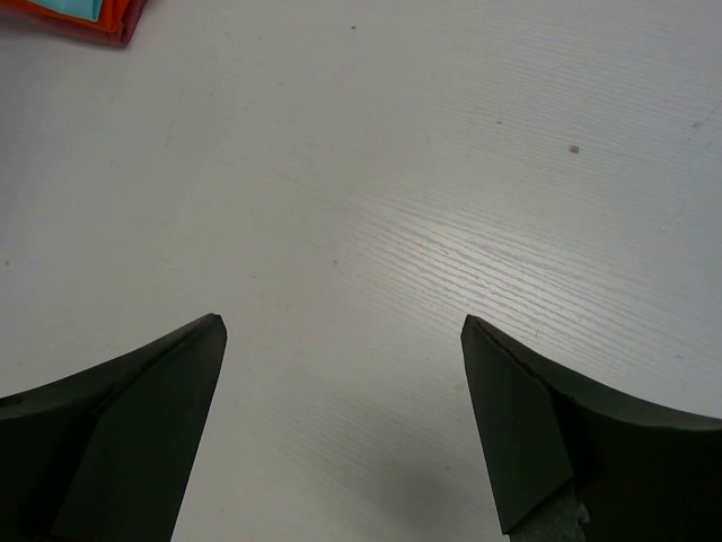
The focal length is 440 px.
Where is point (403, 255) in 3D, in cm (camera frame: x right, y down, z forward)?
(3.1, -1.6, 32.5)

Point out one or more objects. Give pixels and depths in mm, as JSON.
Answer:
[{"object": "bare table", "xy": [372, 203], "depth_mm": 339}]

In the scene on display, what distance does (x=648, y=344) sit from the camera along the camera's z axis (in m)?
0.270

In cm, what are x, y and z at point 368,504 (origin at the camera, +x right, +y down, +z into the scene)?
(0.5, 15.6, 30.2)

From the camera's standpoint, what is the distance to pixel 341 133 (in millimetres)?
357

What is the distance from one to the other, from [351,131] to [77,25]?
332mm

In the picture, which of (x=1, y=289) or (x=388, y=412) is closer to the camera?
(x=388, y=412)

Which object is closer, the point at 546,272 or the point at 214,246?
the point at 546,272

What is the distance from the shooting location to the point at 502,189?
312mm

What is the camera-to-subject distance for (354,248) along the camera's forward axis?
1.105ft

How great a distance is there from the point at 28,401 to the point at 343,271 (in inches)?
10.41

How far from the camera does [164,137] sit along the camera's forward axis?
0.411 m

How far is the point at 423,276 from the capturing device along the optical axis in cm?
31.8

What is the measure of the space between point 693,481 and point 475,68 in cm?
33.8

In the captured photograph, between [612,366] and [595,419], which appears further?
[612,366]

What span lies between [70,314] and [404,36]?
0.386 m

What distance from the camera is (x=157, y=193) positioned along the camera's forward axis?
40.2cm

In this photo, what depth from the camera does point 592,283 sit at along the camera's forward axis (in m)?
0.285
